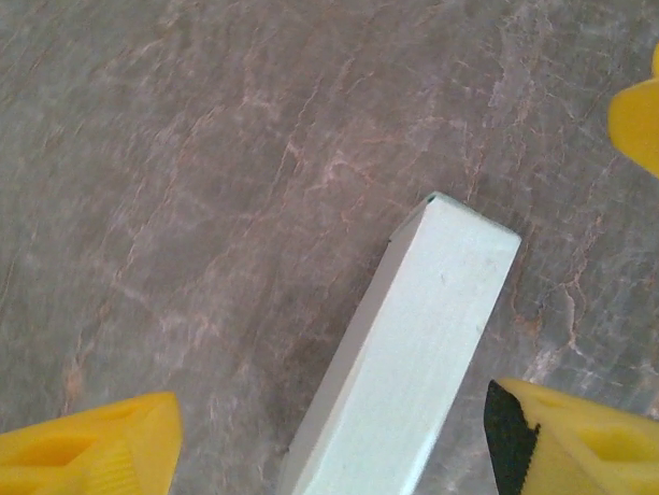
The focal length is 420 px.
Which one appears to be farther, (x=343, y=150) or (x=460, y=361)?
(x=343, y=150)

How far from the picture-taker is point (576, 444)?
0.203 feet

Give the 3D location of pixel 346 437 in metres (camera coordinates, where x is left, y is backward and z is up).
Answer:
(-0.006, -0.157, -0.070)

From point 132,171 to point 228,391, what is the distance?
152mm

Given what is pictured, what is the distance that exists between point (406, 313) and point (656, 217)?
0.754ft

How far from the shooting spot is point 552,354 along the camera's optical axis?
26.8cm

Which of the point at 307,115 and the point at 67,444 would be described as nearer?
the point at 67,444

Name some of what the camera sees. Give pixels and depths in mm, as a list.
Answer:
- box [416,350]: 163 mm

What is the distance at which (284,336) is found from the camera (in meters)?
0.262

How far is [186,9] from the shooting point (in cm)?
28.7

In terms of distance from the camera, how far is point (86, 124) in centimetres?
27.3

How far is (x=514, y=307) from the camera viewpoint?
271 millimetres

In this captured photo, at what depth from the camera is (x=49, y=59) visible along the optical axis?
0.910 ft

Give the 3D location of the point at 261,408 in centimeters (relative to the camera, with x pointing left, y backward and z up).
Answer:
(4.1, -25.5, -9.7)

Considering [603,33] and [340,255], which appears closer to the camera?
[340,255]

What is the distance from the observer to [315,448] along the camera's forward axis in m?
0.157

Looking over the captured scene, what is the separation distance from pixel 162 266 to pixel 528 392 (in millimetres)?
233

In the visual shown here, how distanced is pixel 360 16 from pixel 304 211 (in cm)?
14.5
